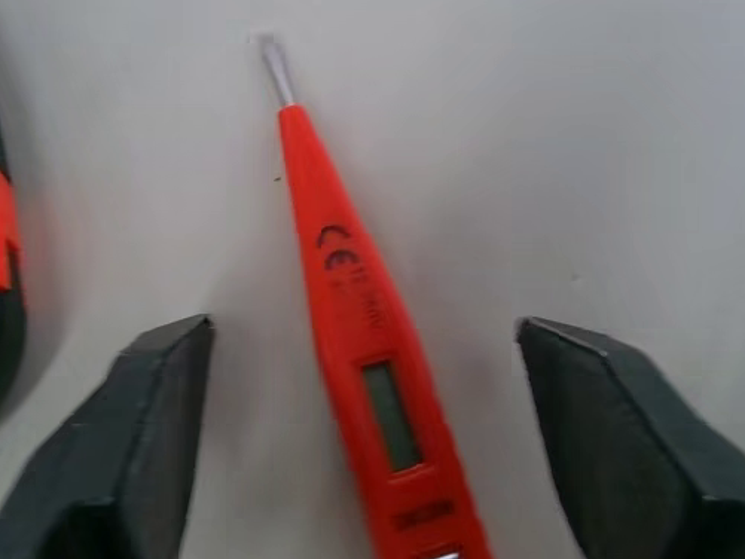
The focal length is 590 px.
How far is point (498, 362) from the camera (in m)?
0.10
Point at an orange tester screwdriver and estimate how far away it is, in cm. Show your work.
Location: (366, 357)
Opposite edges: (318, 361), (415, 329)
Apparent size = √((415 - 318)² + (361 - 329)²) = 102 px
Real size ≈ 1.7 cm
Depth = focal length · real size / apparent size = 590 · 1.7 / 102 = 9.8 cm
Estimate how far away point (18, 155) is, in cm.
10.9
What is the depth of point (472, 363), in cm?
10.4
